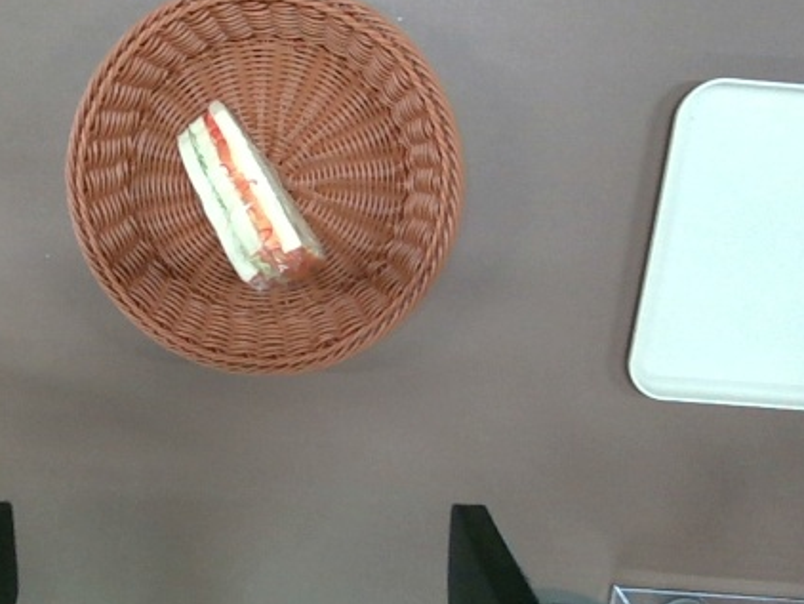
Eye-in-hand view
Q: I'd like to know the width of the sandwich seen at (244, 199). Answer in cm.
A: 5.6
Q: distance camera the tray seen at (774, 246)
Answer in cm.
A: 59.9
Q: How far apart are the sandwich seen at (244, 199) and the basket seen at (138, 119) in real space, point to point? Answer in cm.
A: 13.1
